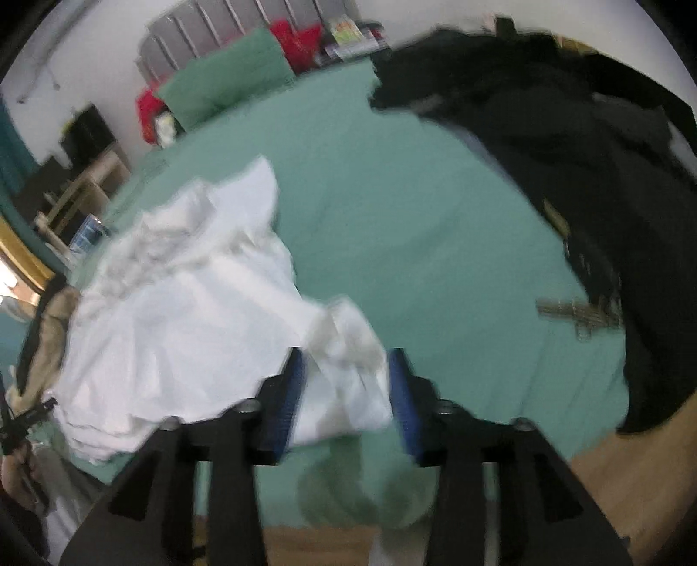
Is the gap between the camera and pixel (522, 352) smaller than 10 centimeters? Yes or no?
No
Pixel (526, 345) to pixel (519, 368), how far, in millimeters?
16
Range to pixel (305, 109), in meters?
0.511
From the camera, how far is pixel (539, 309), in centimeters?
14.5
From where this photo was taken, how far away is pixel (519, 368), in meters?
0.131
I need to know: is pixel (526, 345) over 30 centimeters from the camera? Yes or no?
No
